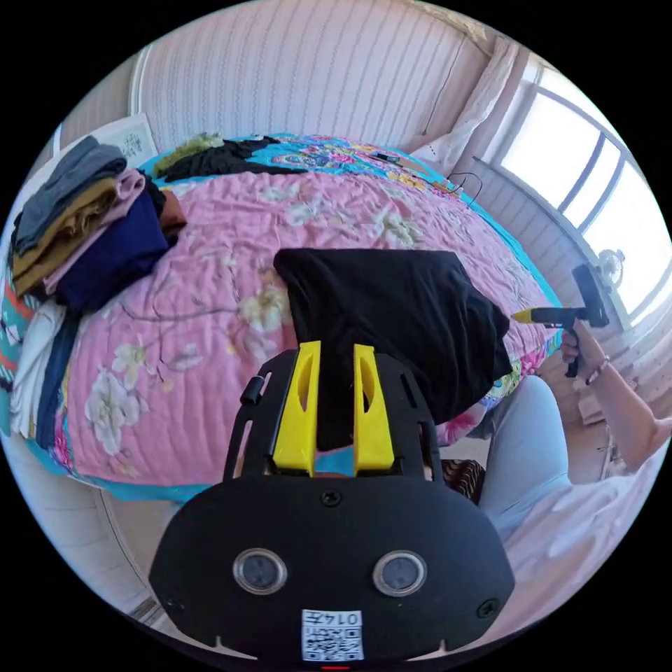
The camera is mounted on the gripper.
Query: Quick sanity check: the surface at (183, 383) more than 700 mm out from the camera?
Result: No.
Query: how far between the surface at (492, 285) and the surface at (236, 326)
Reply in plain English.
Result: Looks like 917 mm.
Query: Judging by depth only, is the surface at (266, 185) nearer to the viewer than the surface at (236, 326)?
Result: No.
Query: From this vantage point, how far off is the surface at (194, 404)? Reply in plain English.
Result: 278 mm from the camera.
